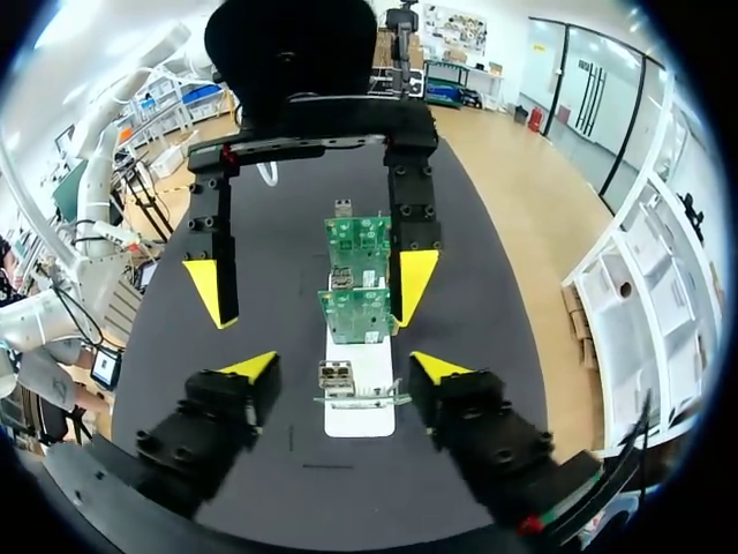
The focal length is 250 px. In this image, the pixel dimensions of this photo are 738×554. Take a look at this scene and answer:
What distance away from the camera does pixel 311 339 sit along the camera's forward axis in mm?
305

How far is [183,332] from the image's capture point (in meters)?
0.31

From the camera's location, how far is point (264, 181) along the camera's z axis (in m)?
0.52

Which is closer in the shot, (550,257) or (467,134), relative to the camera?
(550,257)

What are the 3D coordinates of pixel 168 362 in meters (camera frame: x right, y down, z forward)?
(-0.284, 0.146, 0.275)

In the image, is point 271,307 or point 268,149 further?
point 271,307

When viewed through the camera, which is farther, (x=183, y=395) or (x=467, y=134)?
(x=467, y=134)

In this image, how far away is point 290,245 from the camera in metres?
0.40

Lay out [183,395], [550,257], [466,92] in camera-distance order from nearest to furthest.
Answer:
[183,395] < [550,257] < [466,92]

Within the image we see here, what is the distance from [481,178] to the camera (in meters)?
1.74

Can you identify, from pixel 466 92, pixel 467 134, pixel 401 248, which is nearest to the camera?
pixel 401 248

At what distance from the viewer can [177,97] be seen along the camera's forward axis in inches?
106.04

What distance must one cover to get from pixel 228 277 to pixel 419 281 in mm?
97

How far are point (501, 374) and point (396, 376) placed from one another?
5.77 inches

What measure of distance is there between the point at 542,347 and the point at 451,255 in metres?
1.10

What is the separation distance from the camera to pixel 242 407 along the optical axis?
64mm

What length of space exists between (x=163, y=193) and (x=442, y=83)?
12.890ft

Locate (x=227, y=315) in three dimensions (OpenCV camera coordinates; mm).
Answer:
(-66, 25, 114)

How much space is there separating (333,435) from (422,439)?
0.10 m

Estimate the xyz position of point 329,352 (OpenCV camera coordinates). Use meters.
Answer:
(-0.030, 0.105, 0.292)

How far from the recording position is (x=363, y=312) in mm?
206

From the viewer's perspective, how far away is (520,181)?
1739 mm

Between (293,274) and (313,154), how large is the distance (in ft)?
0.85
